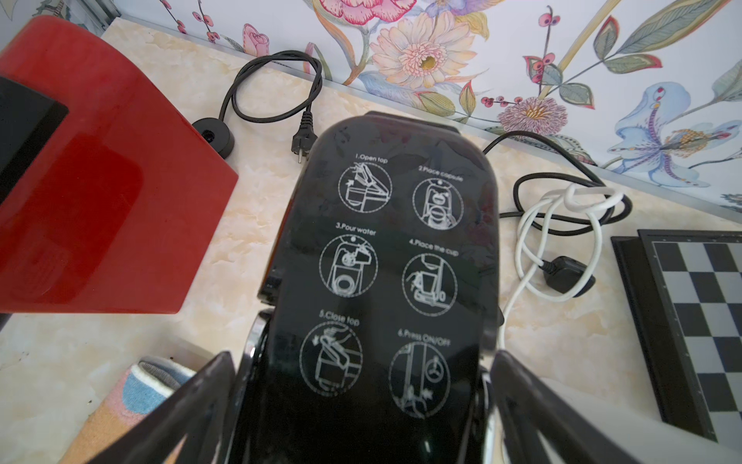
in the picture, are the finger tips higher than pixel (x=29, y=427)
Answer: Yes.
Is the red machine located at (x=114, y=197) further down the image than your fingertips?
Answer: No.
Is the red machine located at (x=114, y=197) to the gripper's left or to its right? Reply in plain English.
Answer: Relative to the gripper, the red machine located at (x=114, y=197) is on the left.
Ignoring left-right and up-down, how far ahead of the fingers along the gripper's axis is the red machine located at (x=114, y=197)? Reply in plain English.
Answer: To be level with the red machine located at (x=114, y=197), the gripper must still advance 12.9 cm.
